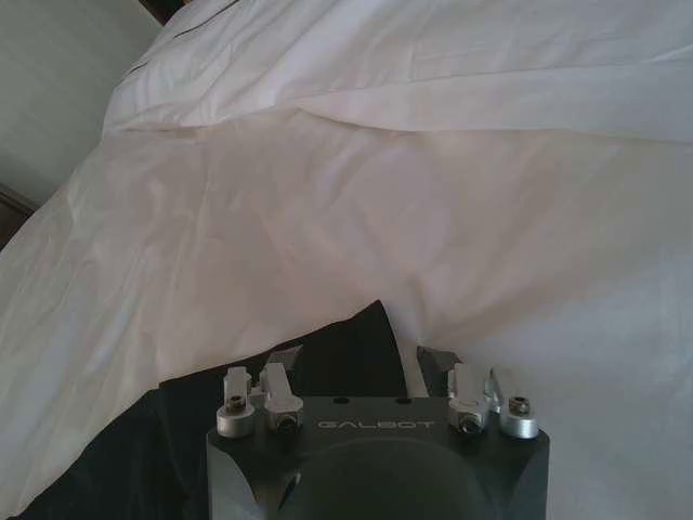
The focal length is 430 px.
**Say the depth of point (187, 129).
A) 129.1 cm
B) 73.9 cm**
B) 73.9 cm

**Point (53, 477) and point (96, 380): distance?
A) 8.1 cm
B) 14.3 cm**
A) 8.1 cm

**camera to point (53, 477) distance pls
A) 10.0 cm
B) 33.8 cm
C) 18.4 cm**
B) 33.8 cm

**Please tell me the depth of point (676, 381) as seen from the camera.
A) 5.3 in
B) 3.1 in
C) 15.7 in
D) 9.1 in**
A) 5.3 in

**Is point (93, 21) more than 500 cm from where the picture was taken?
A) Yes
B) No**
B) No

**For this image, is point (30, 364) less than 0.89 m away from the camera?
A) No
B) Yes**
B) Yes

